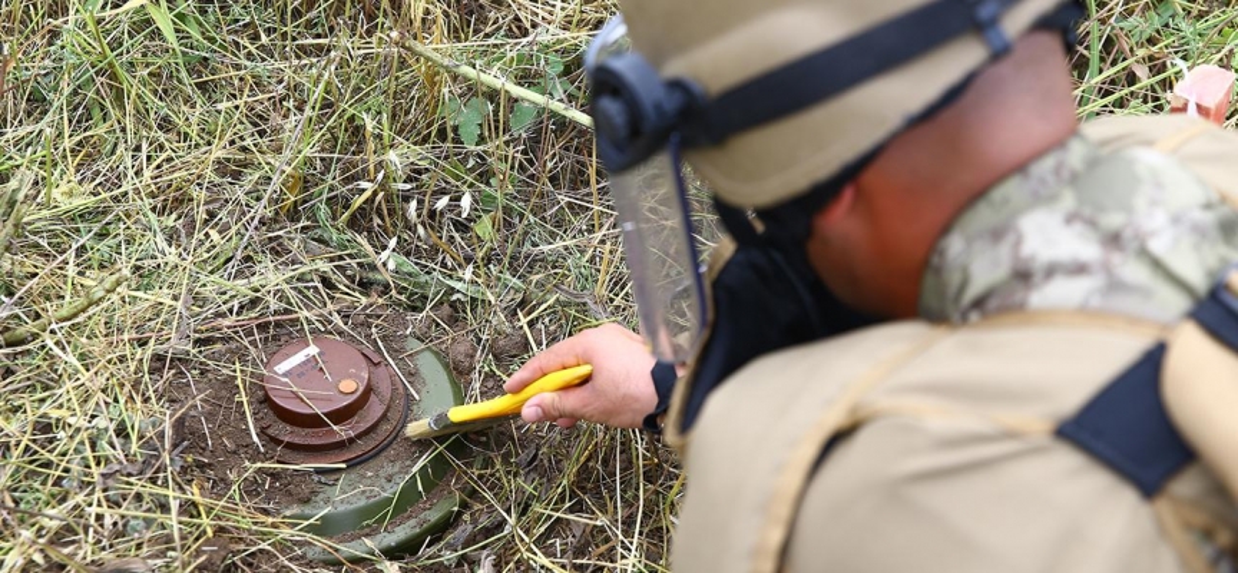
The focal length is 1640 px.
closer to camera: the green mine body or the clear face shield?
The clear face shield is the nearer one.

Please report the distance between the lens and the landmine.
The depth is 160 centimeters.

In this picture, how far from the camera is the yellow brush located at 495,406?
Around 156 centimeters.

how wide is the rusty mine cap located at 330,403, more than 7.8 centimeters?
Yep.

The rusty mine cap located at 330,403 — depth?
About 158 centimeters.

